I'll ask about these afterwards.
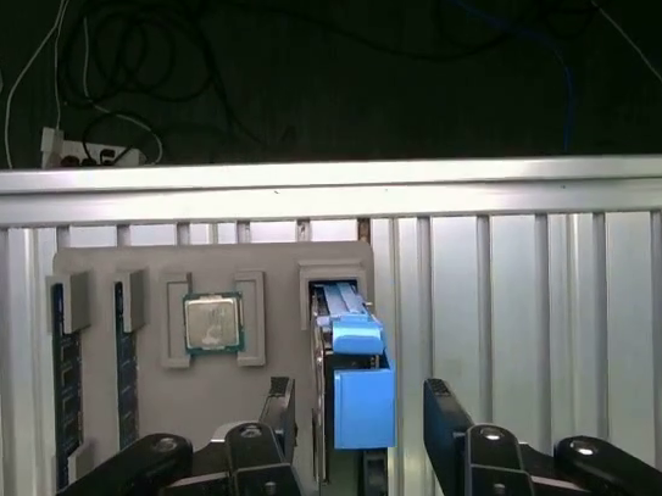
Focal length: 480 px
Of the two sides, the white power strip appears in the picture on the left.
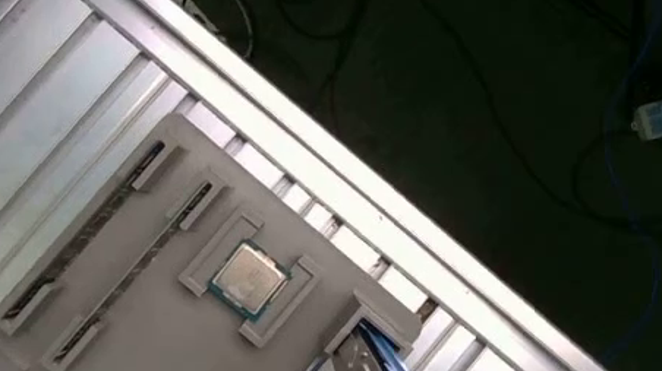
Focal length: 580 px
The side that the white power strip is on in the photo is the right.
